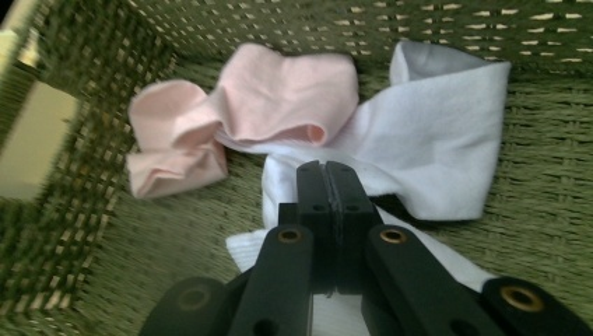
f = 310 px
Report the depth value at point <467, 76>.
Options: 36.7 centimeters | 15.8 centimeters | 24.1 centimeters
15.8 centimeters
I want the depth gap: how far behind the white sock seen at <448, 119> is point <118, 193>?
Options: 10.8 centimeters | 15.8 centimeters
10.8 centimeters
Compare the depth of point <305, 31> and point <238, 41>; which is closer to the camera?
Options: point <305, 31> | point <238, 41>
point <305, 31>
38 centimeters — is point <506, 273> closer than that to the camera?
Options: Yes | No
Yes
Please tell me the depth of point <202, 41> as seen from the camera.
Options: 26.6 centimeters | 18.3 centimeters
26.6 centimeters
